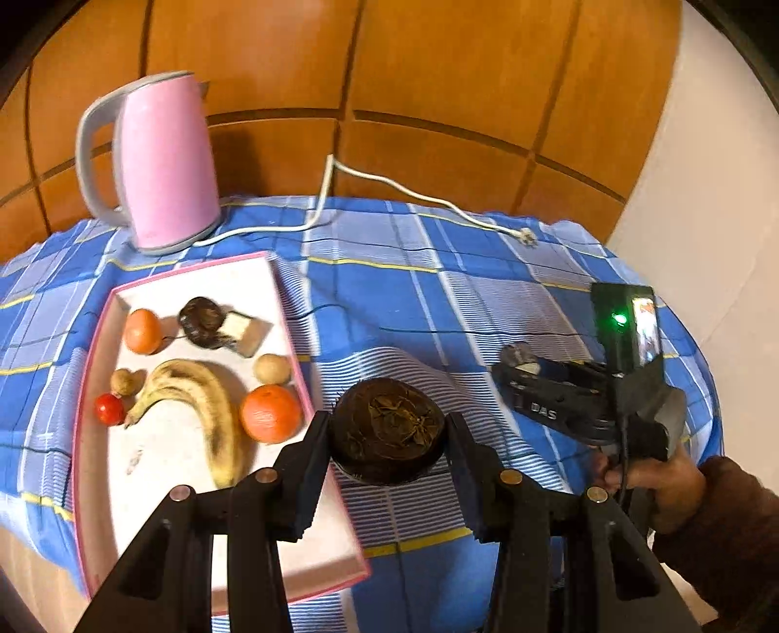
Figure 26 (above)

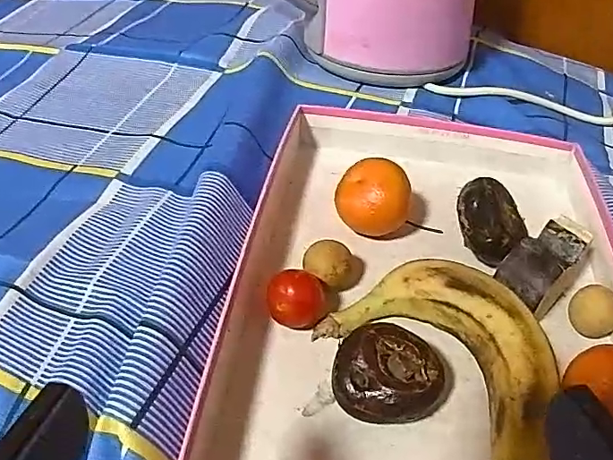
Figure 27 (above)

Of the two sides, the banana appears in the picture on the right.
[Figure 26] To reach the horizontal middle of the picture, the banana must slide right.
